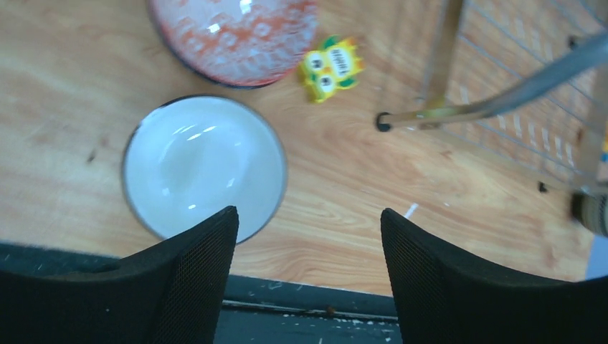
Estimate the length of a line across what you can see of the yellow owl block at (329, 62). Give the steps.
Real size ≈ 4.7 cm
Edges: (321, 46), (342, 89)
Apparent size = √((342 − 321)² + (89 − 46)²) = 48 px
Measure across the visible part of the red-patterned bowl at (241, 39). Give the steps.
Real size ≈ 10.3 cm
Edges: (167, 44), (311, 44)
Apparent size = 311 − 167 = 144 px
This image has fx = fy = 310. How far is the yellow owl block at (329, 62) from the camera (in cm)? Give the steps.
Depth = focal length × real size ÷ apparent size = 310 × 4.7 ÷ 48 = 30.4 cm
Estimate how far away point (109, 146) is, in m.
0.244
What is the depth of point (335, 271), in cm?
35.3
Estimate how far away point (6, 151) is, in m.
0.216
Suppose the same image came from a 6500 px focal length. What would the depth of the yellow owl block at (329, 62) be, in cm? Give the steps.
Depth = focal length × real size ÷ apparent size = 6500 × 4.7 ÷ 48 = 636.5 cm
